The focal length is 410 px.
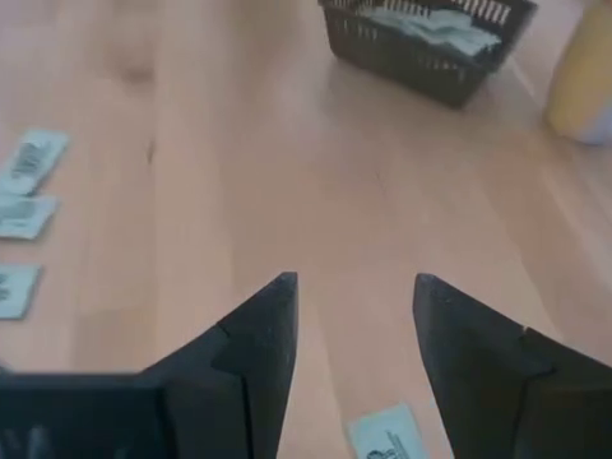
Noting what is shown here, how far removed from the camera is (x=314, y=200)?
293mm

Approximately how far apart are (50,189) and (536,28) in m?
0.469

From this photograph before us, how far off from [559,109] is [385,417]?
0.269 meters

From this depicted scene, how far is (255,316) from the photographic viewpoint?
78 mm

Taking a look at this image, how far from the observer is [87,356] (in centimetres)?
23.3

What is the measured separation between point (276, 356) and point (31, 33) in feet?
1.480

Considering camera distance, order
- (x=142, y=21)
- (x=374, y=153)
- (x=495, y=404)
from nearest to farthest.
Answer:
(x=495, y=404)
(x=374, y=153)
(x=142, y=21)

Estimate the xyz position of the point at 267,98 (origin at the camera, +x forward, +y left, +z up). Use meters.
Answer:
(0.349, 0.033, 0.110)

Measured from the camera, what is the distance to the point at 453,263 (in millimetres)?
269

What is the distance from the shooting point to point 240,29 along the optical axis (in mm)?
401

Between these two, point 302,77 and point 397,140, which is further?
point 302,77

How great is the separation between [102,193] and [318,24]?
26.2 cm

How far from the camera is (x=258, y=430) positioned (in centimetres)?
6.6

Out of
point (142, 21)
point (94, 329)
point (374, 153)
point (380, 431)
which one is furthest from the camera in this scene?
point (142, 21)

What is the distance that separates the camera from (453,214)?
28.9cm

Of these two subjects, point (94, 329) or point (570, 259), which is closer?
point (94, 329)

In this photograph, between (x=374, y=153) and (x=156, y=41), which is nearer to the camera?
(x=374, y=153)

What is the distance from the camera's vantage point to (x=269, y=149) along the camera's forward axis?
31.8cm

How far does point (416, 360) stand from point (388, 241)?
0.259 feet

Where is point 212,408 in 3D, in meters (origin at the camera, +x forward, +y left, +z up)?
(0.045, 0.010, -0.020)

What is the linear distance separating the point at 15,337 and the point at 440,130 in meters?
0.324

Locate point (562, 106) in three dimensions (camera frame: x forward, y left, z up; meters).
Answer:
(0.314, -0.200, 0.096)

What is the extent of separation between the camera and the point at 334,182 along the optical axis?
302 mm
